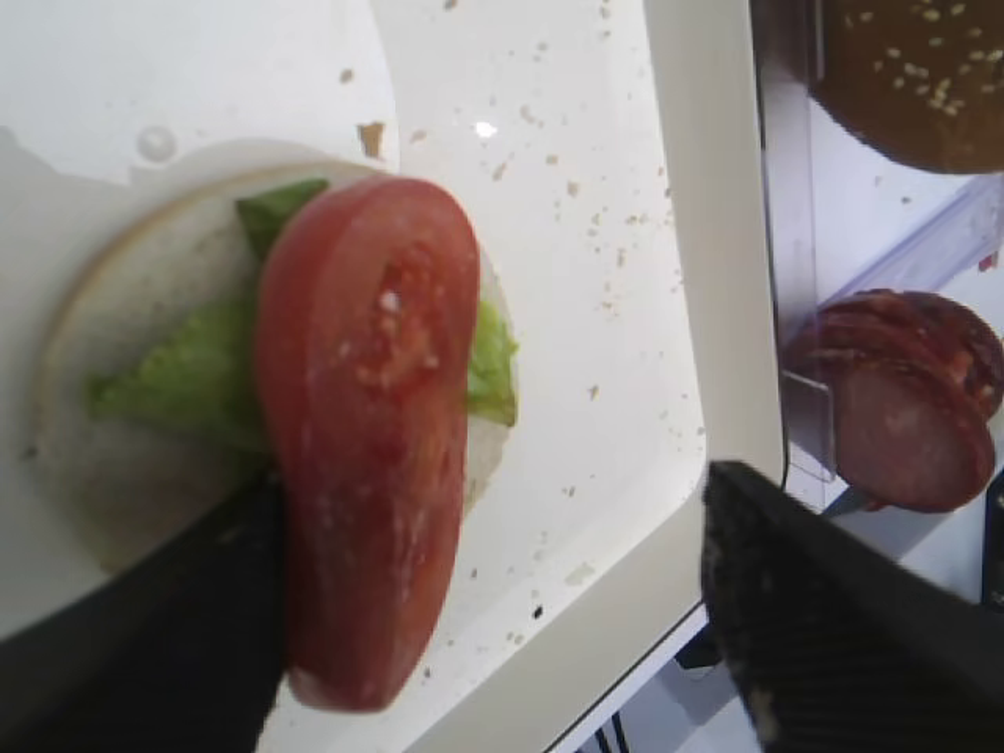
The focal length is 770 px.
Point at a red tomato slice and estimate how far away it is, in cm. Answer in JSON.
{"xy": [367, 312], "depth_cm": 11.1}
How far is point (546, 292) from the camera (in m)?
0.194
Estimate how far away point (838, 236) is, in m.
0.271
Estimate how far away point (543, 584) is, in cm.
22.9
